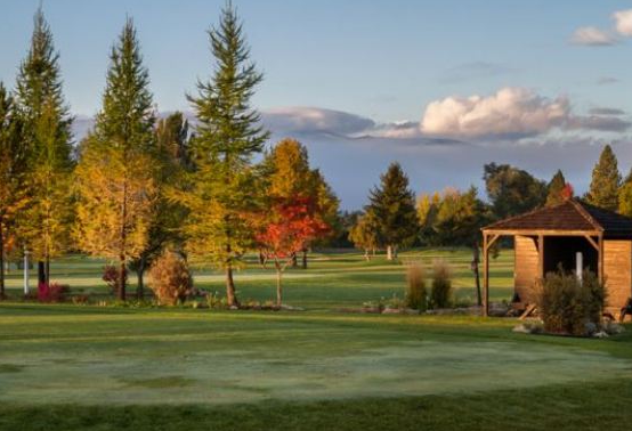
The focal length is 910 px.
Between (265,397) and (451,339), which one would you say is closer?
(265,397)

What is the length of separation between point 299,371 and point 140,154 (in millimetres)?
30536

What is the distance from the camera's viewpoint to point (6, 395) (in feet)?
37.6

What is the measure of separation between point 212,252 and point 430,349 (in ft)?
72.4

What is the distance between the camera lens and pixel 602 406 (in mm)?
11603

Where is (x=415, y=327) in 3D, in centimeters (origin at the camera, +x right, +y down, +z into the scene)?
(277, 312, 2520)

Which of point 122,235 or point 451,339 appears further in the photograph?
point 122,235

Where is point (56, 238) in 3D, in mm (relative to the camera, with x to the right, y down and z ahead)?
(-13399, 1207, 46763)

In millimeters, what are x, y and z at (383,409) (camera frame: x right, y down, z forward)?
(805, 2307, 10755)

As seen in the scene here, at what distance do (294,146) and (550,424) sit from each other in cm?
6536

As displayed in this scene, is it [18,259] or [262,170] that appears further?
[18,259]

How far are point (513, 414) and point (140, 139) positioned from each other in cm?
3442

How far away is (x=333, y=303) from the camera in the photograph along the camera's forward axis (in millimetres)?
40185

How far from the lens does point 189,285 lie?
121ft

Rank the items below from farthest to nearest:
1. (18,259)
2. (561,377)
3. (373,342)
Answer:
(18,259), (373,342), (561,377)

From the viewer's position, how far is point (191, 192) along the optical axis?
4243 centimetres

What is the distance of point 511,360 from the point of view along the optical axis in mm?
15881

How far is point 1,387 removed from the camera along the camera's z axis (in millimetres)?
12080

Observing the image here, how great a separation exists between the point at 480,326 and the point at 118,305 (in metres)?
15.9

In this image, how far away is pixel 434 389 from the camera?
12.2m

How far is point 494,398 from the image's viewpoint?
1169 cm

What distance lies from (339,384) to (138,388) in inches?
107

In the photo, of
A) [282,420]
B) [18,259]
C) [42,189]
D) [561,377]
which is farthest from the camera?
[18,259]
